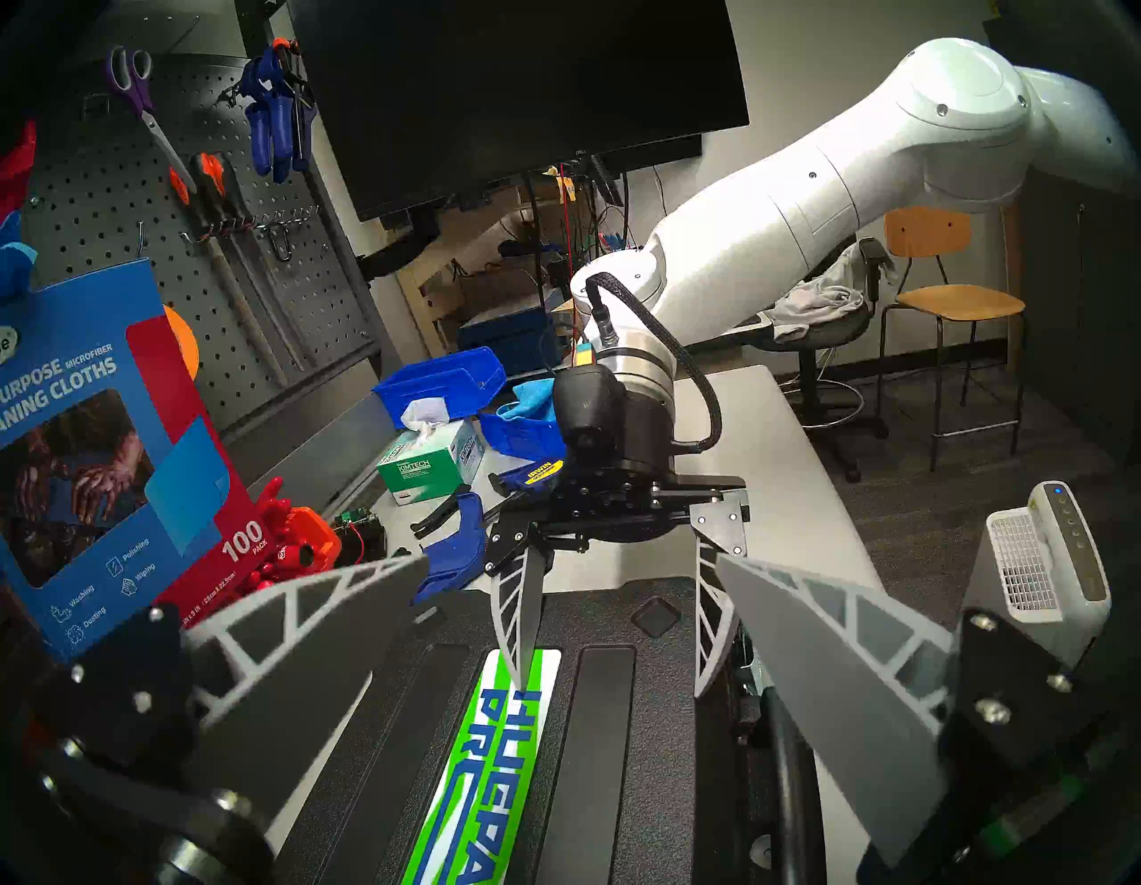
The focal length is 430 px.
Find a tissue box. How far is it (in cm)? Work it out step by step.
Position in the image: (421, 471)
Opposite edges: (378, 473), (483, 451)
Apparent size = √((483 − 378)² + (473 − 451)²) = 107 px
Physical size ≈ 16.2 cm
Depth = focal length × physical size ÷ apparent size = 430 × 16.2 ÷ 107 = 65.1 cm
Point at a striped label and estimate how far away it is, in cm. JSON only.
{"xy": [465, 840], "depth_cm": 14.8}
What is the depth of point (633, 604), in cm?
23.5
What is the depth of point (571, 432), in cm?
21.5
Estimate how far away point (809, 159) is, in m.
0.26
